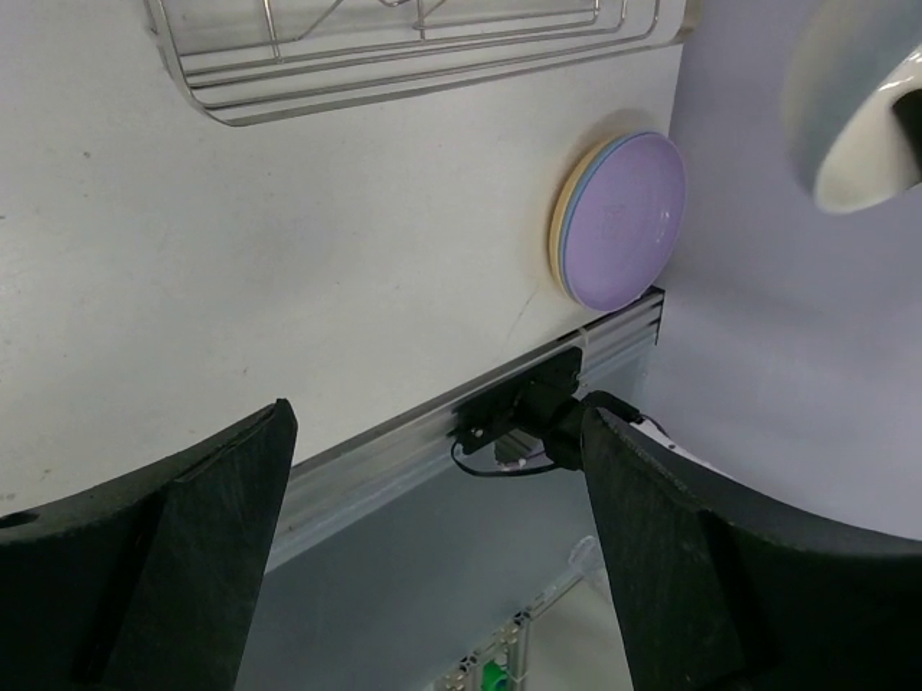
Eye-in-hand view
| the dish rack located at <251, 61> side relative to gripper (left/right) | Left |
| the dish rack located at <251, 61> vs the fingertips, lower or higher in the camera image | Higher |
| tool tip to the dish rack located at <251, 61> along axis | 10.9 in |
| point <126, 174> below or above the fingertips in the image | Above |
